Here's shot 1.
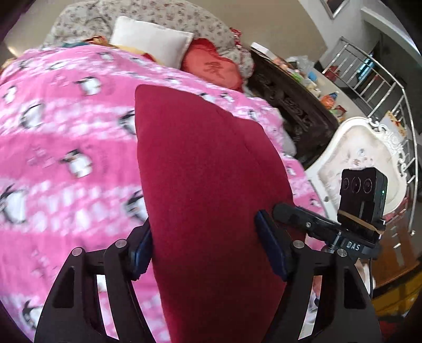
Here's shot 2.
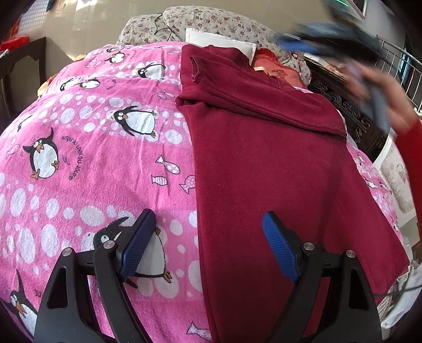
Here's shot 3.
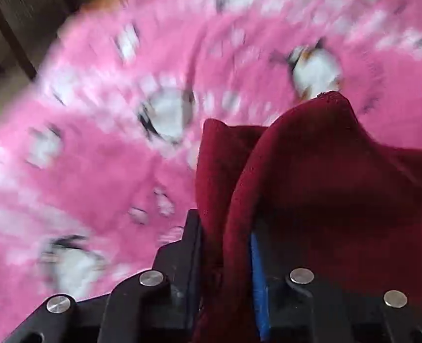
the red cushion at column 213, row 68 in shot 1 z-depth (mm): 766
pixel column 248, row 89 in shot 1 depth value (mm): 1095
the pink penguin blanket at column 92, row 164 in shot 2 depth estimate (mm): 113
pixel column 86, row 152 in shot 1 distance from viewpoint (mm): 184
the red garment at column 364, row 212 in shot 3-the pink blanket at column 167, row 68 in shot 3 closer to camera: red garment
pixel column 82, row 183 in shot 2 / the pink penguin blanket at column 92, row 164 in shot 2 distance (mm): 21
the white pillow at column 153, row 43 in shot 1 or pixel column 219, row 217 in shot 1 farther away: white pillow at column 153, row 43 in shot 1
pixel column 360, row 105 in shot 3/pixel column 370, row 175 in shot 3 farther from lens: pixel column 360, row 105 in shot 3
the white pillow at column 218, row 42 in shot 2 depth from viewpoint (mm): 669
